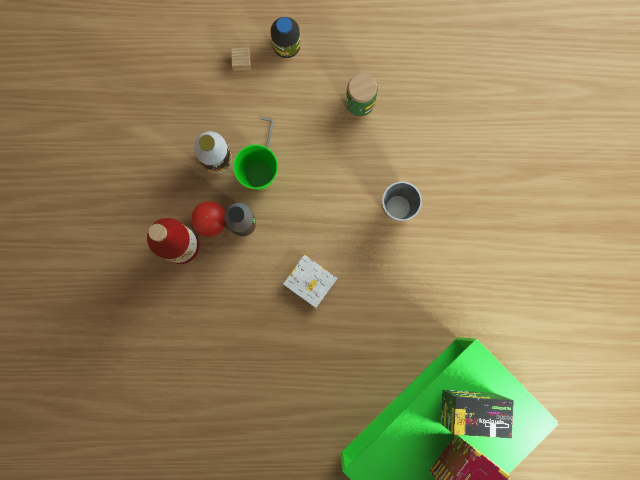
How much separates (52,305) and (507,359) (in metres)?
0.939

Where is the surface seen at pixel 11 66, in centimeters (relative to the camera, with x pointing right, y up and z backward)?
(-64.7, 36.4, -211.2)

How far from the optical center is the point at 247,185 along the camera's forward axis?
198.9 cm

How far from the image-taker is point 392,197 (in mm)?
2082

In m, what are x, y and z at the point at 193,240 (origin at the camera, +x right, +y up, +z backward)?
(-0.249, -0.001, -1.985)

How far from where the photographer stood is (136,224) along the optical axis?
208.3 cm

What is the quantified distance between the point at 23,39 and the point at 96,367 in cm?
70.4

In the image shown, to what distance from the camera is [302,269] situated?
6.715 feet

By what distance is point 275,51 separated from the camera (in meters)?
2.101

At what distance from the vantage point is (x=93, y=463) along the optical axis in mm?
2041

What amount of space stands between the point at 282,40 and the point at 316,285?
496mm

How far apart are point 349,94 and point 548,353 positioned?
66.5 centimetres

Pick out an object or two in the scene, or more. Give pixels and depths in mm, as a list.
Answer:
- bottle (240, 219): 1914 mm
- cup (402, 201): 2081 mm

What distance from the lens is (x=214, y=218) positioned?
79.47 inches

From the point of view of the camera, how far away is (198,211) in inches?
79.67
